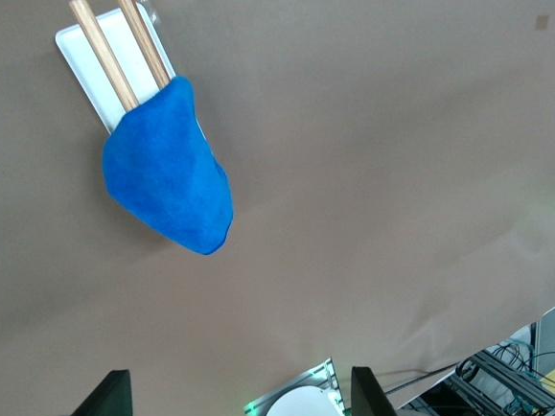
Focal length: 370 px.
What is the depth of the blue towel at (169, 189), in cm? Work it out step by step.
Real size: about 15.4 cm
Edge pixels: (137, 107), (193, 250)
Size in the image = sqrt((193 - 137)^2 + (250 - 107)^2) = 154 px
Distance from the camera = focal length * real size / size in the image = 370 * 15.4 / 154 = 37.0 cm
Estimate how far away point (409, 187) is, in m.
0.67
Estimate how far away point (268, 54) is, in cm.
50.4
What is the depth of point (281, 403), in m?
0.70
